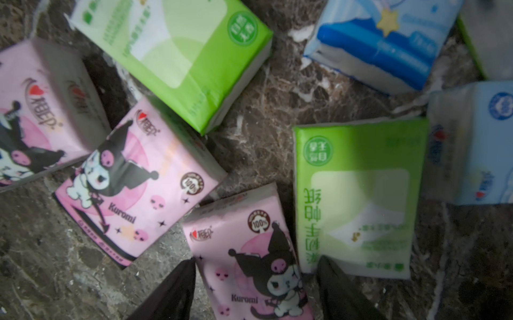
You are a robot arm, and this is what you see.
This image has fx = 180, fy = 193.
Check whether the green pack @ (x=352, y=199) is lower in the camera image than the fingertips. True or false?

False.

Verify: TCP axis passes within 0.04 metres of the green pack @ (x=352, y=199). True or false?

False.

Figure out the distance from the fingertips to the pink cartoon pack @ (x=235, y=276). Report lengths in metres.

0.011 metres.

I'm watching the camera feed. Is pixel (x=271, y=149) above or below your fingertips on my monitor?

Above.

